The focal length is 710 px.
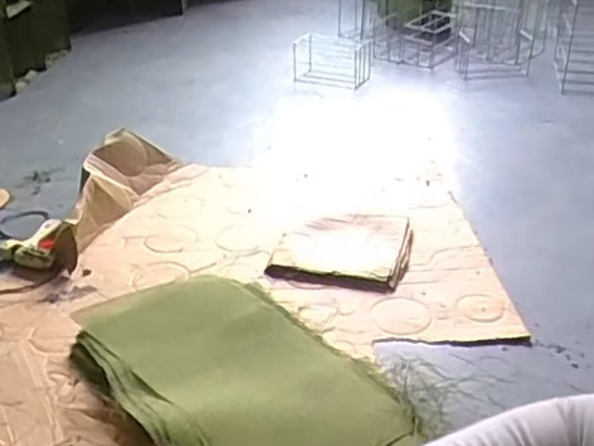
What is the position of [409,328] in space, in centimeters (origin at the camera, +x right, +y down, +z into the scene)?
(21.5, 20.0, 134.7)

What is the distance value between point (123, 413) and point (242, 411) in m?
0.194

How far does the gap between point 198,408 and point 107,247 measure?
664 mm

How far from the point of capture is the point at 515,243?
1600 millimetres

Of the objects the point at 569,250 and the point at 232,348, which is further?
the point at 569,250

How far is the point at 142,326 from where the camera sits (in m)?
1.259

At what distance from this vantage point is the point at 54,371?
4.086 ft

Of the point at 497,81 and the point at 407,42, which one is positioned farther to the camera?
the point at 407,42

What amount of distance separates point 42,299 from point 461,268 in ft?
2.859

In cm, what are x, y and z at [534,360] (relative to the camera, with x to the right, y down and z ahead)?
(42.6, 24.7, 126.3)

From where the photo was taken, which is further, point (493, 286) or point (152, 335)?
point (493, 286)

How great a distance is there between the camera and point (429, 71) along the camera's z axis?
104.00 inches

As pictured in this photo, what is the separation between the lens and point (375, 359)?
1.250 metres

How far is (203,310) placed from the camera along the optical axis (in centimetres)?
131.7

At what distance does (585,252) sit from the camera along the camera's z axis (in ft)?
5.224

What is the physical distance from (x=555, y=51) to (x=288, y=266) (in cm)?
175.8

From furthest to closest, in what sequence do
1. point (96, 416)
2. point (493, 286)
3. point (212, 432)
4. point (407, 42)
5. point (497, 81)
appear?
1. point (407, 42)
2. point (497, 81)
3. point (493, 286)
4. point (96, 416)
5. point (212, 432)

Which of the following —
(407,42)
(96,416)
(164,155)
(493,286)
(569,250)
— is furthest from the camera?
(407,42)

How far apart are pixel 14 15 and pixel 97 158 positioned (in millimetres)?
997

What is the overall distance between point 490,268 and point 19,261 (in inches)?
39.68

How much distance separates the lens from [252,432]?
3.427ft

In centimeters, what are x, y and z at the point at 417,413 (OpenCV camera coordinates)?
(19.5, 30.9, 114.4)

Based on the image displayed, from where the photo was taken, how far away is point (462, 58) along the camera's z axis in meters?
2.736
